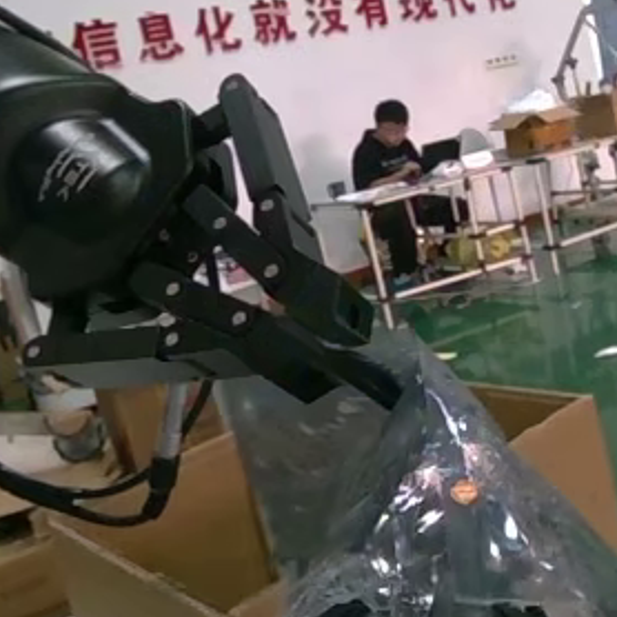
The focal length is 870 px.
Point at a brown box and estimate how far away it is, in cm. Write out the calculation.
Pixel: (533, 132)
Endpoints: (504, 137), (574, 127)
Apparent size = √((574 − 504)² + (137 − 127)²) = 71 px
True size ≈ 39.5 cm
Distance = focal length × true size ÷ apparent size = 870 × 39.5 ÷ 71 = 484.0 cm
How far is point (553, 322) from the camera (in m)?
4.044
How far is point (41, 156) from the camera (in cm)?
25.8
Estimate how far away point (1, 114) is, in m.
0.267
